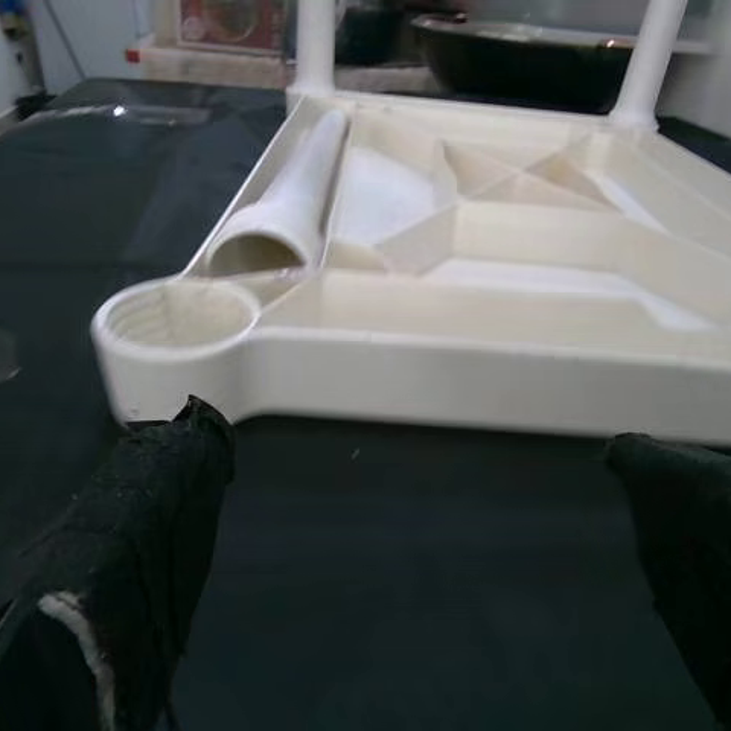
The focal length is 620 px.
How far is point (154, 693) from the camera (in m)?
0.07
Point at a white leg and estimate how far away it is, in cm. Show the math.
Location: (649, 60)
Endpoints: (631, 58), (668, 67)
Apparent size = √((668 − 631)² + (67 − 58)²) = 38 px
Real size ≈ 3.7 cm
Depth = focal length × real size / apparent size = 620 × 3.7 / 38 = 60.4 cm
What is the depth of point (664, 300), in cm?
33.0
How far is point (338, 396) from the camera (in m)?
0.22
